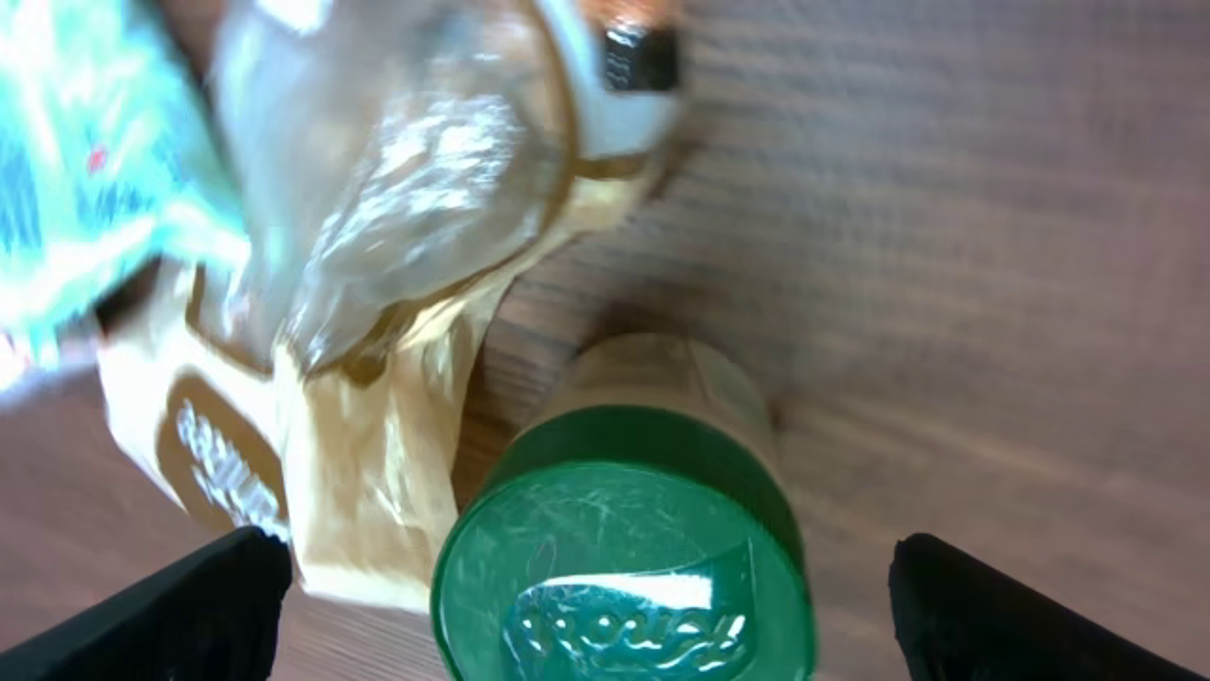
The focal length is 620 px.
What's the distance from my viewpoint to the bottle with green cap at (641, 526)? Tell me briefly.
The bottle with green cap at (641, 526) lies at roughly 9.4 centimeters from the camera.
